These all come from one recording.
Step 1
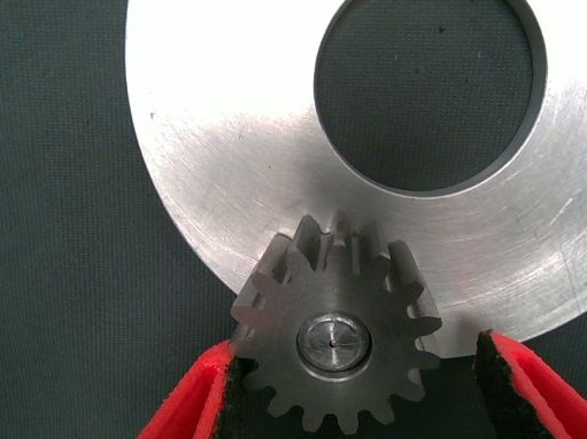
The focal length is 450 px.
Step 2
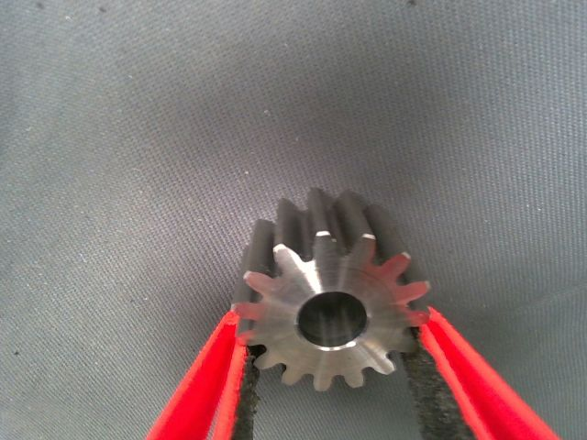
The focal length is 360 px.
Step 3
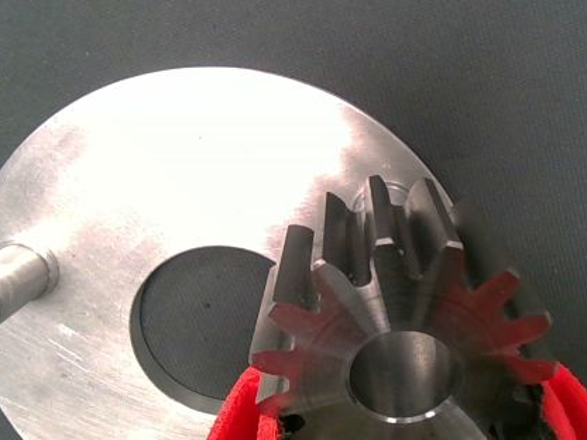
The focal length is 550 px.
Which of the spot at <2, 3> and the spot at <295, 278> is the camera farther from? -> The spot at <2, 3>
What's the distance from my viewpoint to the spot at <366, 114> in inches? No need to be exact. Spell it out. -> Five inches
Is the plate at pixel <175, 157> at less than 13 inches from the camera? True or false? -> True
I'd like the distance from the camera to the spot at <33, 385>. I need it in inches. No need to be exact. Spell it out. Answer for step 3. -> Six inches
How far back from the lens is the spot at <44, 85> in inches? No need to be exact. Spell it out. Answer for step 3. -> Six inches
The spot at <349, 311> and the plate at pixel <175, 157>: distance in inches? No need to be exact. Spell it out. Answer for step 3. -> Three inches
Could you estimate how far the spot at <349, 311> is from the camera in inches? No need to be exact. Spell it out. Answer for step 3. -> Three inches
